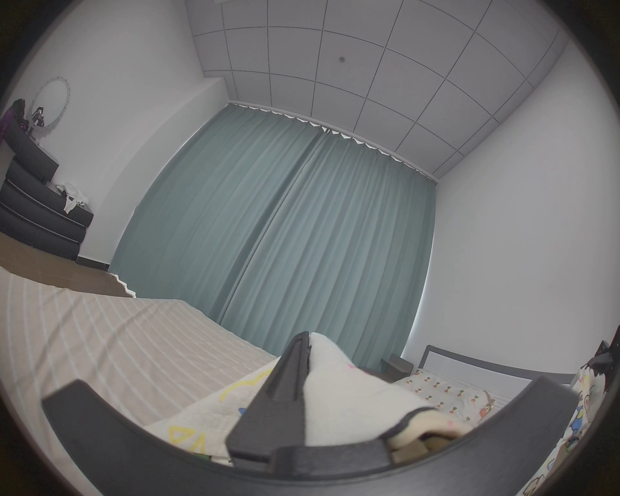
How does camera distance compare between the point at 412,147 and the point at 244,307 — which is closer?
the point at 244,307

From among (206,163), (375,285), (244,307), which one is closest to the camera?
(244,307)

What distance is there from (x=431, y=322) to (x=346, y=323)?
2.520 feet

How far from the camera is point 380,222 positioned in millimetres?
1647

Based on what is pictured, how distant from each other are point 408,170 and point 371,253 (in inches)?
53.55

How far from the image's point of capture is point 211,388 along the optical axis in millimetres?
446

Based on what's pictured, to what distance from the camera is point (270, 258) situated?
1438 millimetres

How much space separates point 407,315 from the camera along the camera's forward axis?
1444 mm

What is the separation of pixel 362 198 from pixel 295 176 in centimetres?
75.5

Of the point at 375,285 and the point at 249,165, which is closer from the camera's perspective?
the point at 375,285

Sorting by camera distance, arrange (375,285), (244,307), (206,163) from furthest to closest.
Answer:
1. (206,163)
2. (375,285)
3. (244,307)

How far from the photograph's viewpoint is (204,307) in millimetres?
1262

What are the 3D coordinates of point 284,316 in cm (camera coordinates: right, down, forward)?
(-20.8, 56.9, 132.0)

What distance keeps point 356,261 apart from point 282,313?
0.799m

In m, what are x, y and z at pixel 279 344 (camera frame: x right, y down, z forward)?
(-0.244, 0.797, 1.251)

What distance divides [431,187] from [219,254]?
8.742ft

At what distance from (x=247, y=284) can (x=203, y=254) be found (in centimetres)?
51.2

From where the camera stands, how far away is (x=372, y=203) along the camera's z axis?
5.572 ft

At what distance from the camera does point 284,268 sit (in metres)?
1.427

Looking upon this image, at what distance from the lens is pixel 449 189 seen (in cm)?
159.6

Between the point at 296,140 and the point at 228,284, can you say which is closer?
the point at 228,284

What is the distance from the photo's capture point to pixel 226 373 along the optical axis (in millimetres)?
588

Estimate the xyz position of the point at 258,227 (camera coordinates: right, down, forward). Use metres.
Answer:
(-0.470, -0.182, 1.500)
